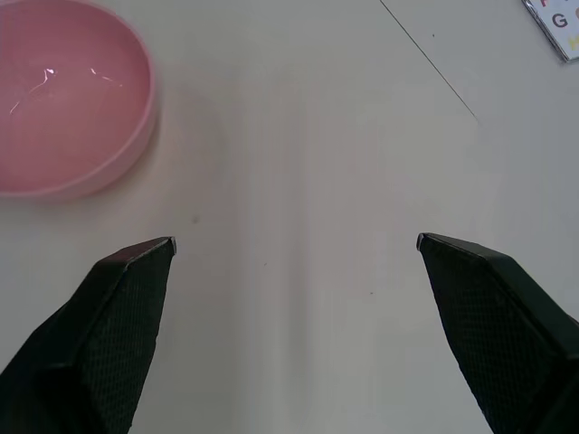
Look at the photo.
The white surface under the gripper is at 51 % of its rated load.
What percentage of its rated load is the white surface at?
51 %
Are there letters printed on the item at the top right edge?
Yes, a few letters are visible on it.
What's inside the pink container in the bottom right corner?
The pink container is in the top left corner, not the bottom right, and it looks empty.
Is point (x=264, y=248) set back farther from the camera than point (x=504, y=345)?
yes
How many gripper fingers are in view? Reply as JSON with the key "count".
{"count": 2}
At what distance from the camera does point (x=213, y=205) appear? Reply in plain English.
In camera coordinates, point (x=213, y=205) has a depth of 25.7cm.
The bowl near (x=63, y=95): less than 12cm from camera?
no
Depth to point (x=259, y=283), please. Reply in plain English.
The z-distance from the camera to point (x=259, y=283) is 24.6cm.
